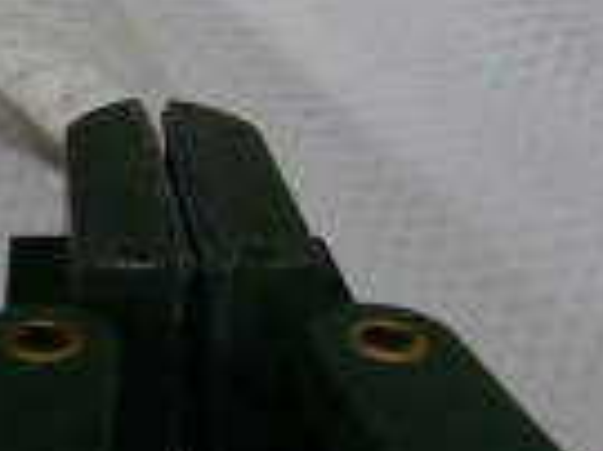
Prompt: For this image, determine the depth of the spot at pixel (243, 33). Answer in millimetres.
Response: 255

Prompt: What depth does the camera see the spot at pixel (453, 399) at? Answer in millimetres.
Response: 70

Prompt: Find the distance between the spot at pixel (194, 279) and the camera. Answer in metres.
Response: 0.087

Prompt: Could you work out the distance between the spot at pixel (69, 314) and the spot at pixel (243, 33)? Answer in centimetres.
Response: 18.9

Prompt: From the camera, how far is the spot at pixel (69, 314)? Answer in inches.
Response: 2.9

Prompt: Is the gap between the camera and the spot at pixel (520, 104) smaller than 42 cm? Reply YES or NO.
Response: YES

